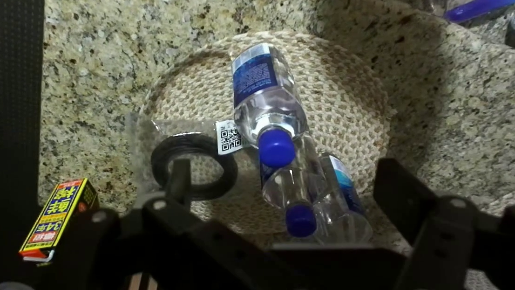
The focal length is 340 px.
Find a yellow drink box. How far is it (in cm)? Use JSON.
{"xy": [57, 212], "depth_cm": 49.7}
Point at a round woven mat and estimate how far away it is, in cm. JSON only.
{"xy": [340, 77], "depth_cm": 43.5}
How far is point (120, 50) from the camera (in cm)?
41.9
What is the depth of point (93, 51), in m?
0.418
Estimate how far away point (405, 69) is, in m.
0.434
